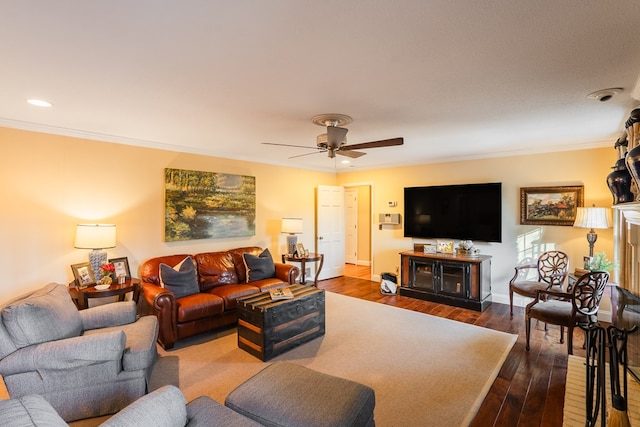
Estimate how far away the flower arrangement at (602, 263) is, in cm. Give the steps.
Endpoints: (589, 266), (617, 266)
Actual size: about 33.3 cm
Size in the image = 617 - 589 = 28 px
Focal length: about 310 px
Distance = focal length * actual size / size in the image = 310 * 33.3 / 28 = 368.7 cm
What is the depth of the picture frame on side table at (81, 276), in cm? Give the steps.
Endpoints: (80, 262), (86, 286)
Actual size: about 28.3 cm
Size in the image = sqrt((86 - 80)^2 + (286 - 262)^2) = 25 px
Distance = focal length * actual size / size in the image = 310 * 28.3 / 25 = 350.9 cm
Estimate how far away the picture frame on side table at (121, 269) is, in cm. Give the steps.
Endpoints: (121, 257), (126, 280)
Actual size: about 29.1 cm
Size in the image = sqrt((126 - 121)^2 + (280 - 257)^2) = 24 px
Distance = focal length * actual size / size in the image = 310 * 29.1 / 24 = 375.9 cm
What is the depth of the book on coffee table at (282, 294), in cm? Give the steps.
Endpoints: (269, 295), (292, 292)
Actual size: about 25.2 cm
Size in the image = sqrt((292 - 269)^2 + (295 - 292)^2) = 23 px
Distance = focal length * actual size / size in the image = 310 * 25.2 / 23 = 339.7 cm
